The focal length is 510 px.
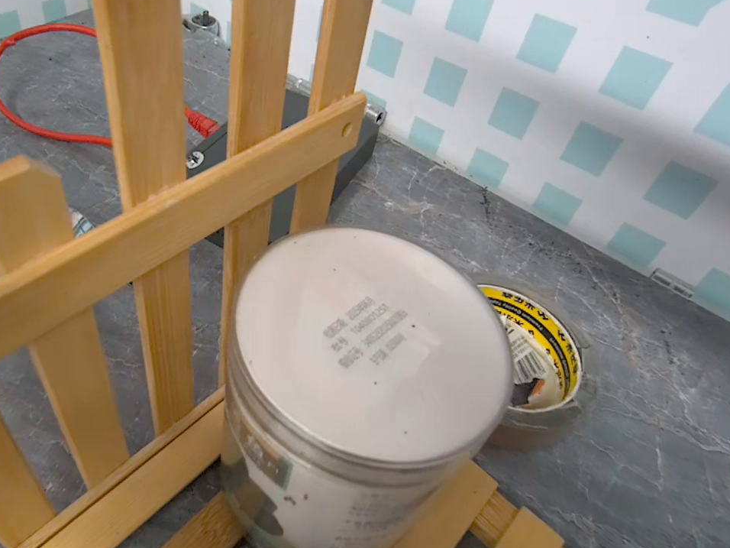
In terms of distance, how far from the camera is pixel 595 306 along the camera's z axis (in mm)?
383

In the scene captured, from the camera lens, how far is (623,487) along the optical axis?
0.295m

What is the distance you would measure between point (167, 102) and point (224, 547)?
0.164 metres

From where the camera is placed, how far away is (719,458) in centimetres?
32.4

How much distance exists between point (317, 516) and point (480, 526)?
0.362 feet

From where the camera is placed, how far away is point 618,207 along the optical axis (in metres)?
0.449

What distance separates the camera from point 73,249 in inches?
4.86

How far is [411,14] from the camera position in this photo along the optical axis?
460 millimetres

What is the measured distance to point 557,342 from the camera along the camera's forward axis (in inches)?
13.13

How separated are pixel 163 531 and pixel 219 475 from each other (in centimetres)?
3.5

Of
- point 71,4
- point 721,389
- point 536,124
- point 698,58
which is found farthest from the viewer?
point 71,4

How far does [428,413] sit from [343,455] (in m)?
0.028

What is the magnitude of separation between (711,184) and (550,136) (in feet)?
0.338

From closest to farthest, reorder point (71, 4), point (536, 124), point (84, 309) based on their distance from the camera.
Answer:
point (84, 309) → point (536, 124) → point (71, 4)

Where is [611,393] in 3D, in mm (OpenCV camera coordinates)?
(135, 66, 336)

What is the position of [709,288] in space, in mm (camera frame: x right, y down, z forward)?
(238, 13, 443)

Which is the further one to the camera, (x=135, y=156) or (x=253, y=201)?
(x=253, y=201)

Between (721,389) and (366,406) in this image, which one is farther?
(721,389)

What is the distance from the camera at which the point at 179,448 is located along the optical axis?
8.67 inches

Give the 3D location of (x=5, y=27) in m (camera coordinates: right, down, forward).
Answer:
(-0.399, -0.259, 0.511)

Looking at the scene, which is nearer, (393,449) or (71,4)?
(393,449)

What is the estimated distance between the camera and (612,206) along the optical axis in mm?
451

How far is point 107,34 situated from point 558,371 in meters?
0.288
